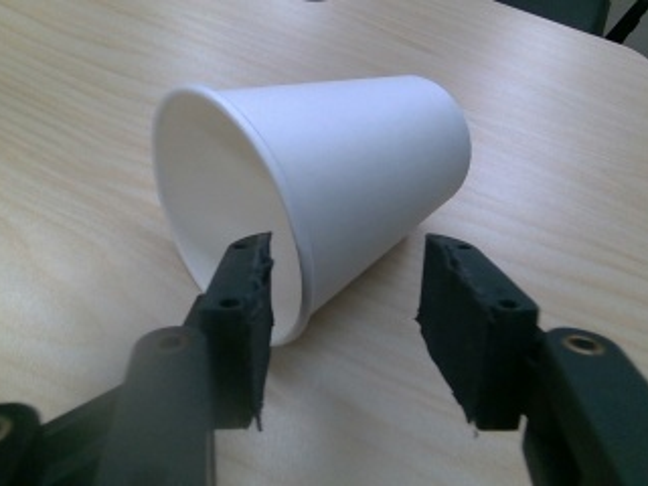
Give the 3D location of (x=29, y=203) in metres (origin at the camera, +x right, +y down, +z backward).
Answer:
(-0.113, -0.015, -0.163)

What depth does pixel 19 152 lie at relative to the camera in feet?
0.580

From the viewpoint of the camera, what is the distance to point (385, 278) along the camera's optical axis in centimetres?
17.2

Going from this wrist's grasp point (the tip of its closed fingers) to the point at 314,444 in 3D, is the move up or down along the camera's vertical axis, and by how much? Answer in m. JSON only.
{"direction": "down", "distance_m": 0.052}

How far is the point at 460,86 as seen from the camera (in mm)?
264

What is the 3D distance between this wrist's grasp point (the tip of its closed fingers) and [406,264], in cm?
7.1

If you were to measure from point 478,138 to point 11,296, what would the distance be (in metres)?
0.221

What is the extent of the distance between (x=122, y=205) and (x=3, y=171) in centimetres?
5.1

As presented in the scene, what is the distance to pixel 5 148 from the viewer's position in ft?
0.580

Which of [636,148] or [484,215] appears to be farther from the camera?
[636,148]

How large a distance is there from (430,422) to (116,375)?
0.327 feet

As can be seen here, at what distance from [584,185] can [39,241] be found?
249 millimetres

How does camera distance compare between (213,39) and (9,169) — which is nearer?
(9,169)

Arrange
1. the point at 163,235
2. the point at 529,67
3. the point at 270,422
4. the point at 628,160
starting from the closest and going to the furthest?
1. the point at 270,422
2. the point at 163,235
3. the point at 628,160
4. the point at 529,67

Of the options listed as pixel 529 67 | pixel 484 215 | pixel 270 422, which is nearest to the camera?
pixel 270 422

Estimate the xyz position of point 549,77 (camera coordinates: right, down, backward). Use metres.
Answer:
(0.146, -0.107, -0.289)

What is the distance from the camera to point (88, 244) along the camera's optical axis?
15.7 centimetres

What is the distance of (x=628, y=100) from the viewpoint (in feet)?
0.950

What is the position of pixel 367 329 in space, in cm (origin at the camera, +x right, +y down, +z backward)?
(1.5, 3.1, -15.8)

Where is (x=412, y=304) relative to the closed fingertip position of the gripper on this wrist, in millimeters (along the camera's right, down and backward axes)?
(28, 15, -54)

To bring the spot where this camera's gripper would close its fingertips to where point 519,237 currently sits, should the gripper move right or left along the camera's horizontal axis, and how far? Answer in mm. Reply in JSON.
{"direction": "right", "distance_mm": 82}

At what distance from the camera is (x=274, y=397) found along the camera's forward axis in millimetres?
137

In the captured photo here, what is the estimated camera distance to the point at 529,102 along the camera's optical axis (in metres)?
0.267

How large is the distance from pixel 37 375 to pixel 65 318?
1.9cm

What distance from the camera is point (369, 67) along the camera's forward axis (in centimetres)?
26.0

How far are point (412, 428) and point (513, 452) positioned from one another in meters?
0.033

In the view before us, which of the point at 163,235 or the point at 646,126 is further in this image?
the point at 646,126
